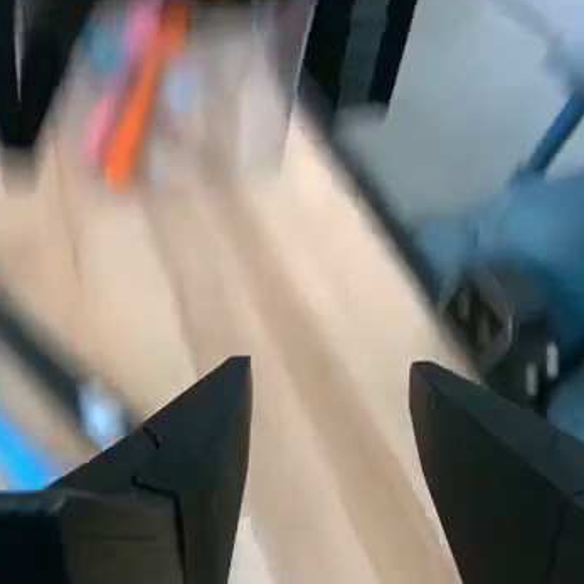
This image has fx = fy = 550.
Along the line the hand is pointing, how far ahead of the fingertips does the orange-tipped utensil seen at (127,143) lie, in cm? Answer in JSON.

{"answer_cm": 31.3}

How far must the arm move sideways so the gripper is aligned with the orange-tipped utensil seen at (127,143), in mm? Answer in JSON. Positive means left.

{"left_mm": 125}

